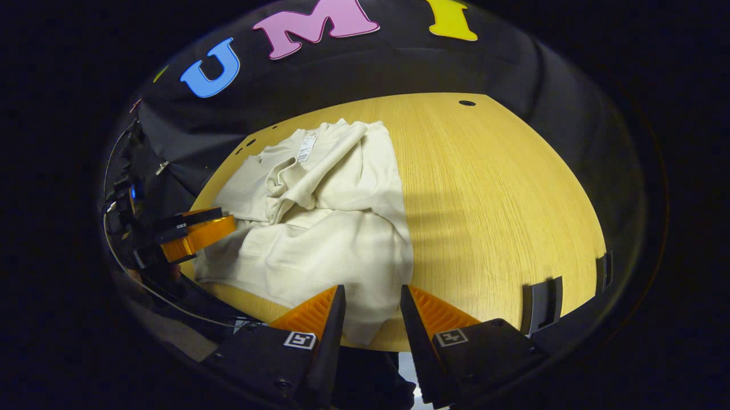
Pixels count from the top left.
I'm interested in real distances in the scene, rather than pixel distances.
Find the distance between the spot at <354, 102> and the spot at <431, 255>.
Answer:
26.5in
Find the distance between the spot at <359, 177> and the camera.
Answer:
11.1in
How far away does the spot at <327, 195> sit from the point where this was shot?
Answer:
10.2in
depth of the spot at <227, 299>
Answer:
8.0in
Find which of the spot at <315, 217> and the spot at <396, 102> lies farther from the camera.
Answer:
the spot at <396, 102>
